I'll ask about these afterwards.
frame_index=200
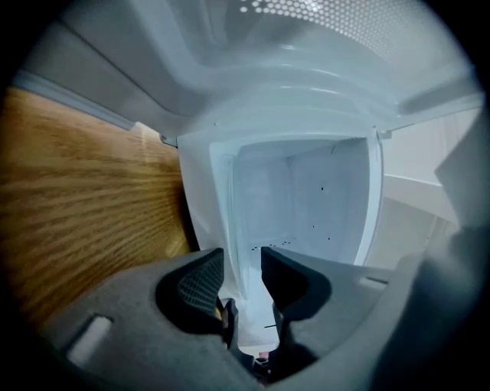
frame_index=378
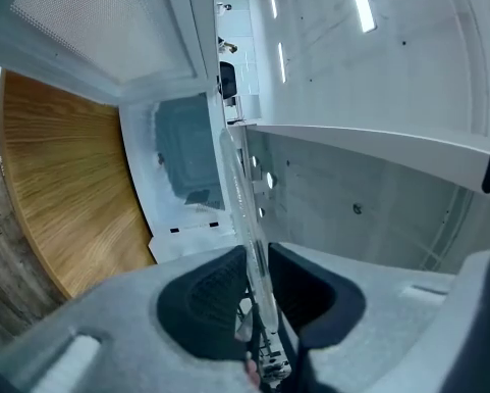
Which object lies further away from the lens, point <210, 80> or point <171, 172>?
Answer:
point <171, 172>
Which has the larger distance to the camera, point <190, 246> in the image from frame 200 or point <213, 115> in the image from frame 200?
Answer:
point <190, 246> in the image from frame 200
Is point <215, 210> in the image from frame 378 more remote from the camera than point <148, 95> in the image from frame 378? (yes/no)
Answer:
yes
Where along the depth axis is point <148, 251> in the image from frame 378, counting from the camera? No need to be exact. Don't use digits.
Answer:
three hundred seventy-nine millimetres
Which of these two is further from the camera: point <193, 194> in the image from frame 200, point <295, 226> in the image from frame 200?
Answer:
point <295, 226> in the image from frame 200
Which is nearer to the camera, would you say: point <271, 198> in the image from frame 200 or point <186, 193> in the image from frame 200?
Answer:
point <186, 193> in the image from frame 200
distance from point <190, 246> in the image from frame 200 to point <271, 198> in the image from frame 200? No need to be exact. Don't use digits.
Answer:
two hundred seventy-five millimetres
